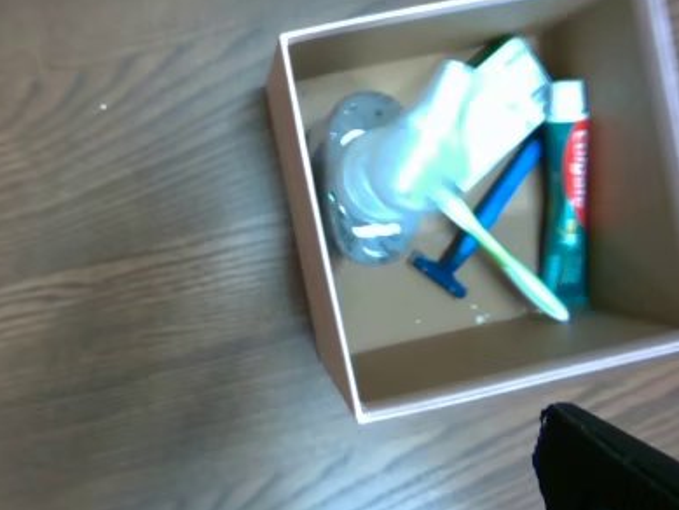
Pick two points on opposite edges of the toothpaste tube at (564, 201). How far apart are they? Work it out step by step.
Real size ≈ 13.9 cm
Edges: (564, 81), (564, 301)
Size in the image = 301 - 81 = 220 px
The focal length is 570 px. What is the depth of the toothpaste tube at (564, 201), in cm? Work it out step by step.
Depth = focal length * real size / size in the image = 570 * 13.9 / 220 = 36.0 cm
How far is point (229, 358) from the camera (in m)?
0.365
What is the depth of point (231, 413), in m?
0.365
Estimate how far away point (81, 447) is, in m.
0.360
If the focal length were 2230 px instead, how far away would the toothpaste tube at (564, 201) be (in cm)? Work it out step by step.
Depth = focal length * real size / size in the image = 2230 * 13.9 / 220 = 140.9 cm
